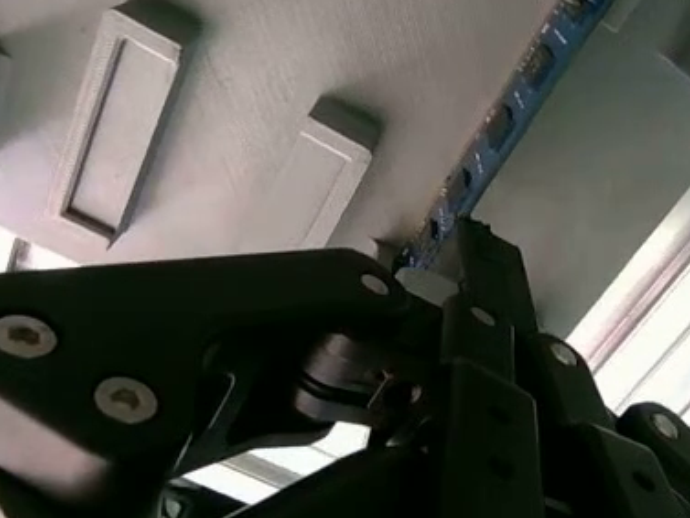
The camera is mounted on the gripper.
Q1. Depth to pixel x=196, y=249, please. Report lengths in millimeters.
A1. The camera is 202 mm from pixel x=196, y=249.

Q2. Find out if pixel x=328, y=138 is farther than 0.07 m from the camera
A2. Yes.

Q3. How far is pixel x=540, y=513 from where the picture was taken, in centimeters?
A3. It's about 8 cm away.

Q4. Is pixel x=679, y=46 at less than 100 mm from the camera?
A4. No.

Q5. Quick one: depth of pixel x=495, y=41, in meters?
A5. Depth: 0.17 m.

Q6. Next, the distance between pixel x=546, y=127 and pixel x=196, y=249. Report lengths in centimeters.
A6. roughly 10 cm

